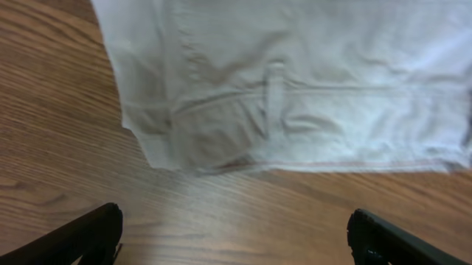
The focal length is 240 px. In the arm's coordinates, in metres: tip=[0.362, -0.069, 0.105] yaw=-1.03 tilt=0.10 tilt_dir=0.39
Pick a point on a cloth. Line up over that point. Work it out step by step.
Cloth: pixel (296, 85)
Spot straight below the gripper: (234, 125)
Error right in the image ≈ 0.049 m
Error up in the image ≈ 0.033 m
Image right, in the arm's axes = (cos(yaw), sin(yaw)) = (cos(-1.03), sin(-1.03)) = (0.515, -0.857)
Image up, in the arm's axes = (-sin(yaw), cos(yaw)) = (0.857, 0.515)
Move = error right × image right + error up × image up = 0.049 × (0.515, -0.857) + 0.033 × (0.857, 0.515) = (0.054, -0.025) m
Goal = tip + move = (0.362, -0.069) + (0.054, -0.025) = (0.416, -0.094) m
Distance to move = √(0.054² + (-0.025)²) = 0.060 m
Lined up already (within 0.02 m)? 0.060 ≥ 0.02, so no
